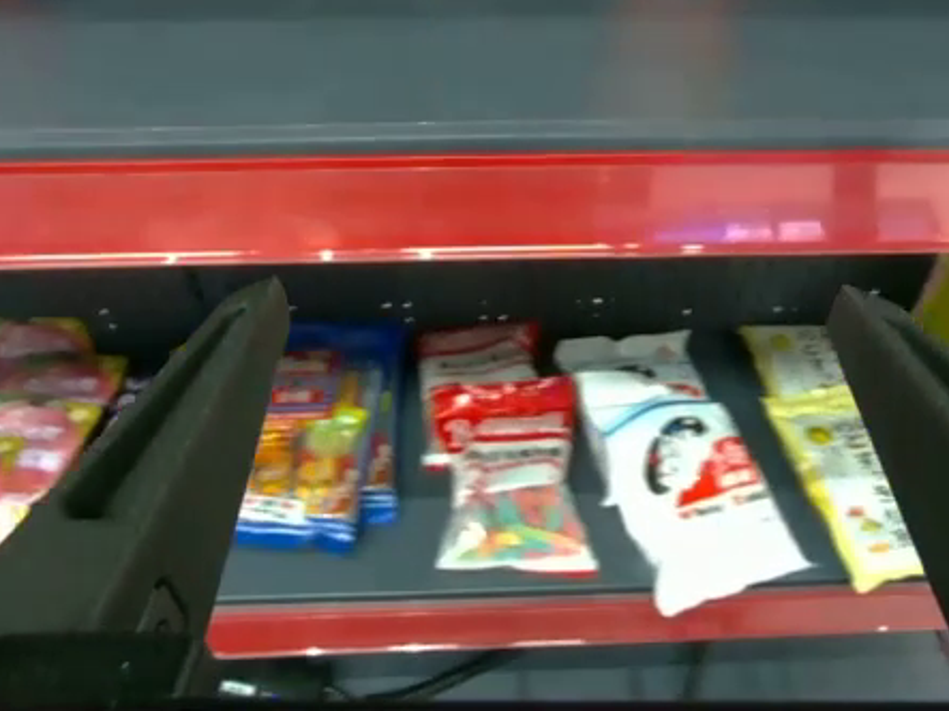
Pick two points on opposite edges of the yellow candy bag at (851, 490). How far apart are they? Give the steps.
True size: about 16.7 cm
Edges: (806, 397), (893, 578)
Size in pixels = sqrt((893 - 806)^2 + (578 - 397)^2) = 201 px
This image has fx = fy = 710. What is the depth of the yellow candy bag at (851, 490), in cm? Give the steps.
Distance = focal length * true size / size in pixels = 710 * 16.7 / 201 = 59.0 cm
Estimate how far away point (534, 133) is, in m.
0.257
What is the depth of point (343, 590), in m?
0.529
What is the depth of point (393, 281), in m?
0.652
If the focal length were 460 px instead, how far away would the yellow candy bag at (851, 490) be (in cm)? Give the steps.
Distance = focal length * true size / size in pixels = 460 * 16.7 / 201 = 38.2 cm
